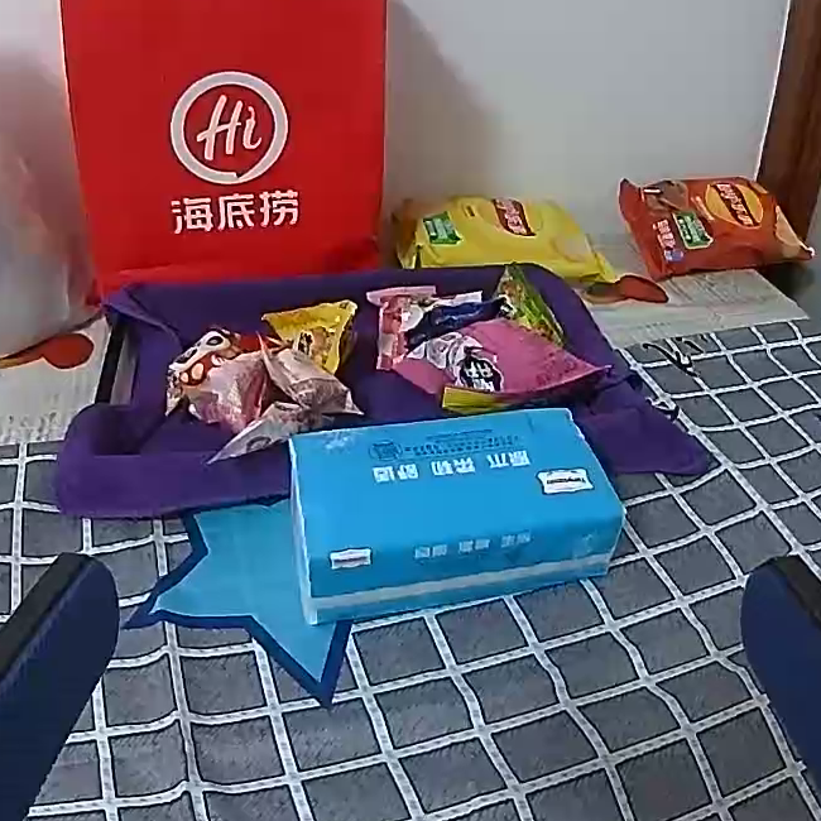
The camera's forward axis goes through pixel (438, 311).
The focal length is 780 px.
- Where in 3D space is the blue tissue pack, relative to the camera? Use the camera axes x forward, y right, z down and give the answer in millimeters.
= (356, 6, 78)
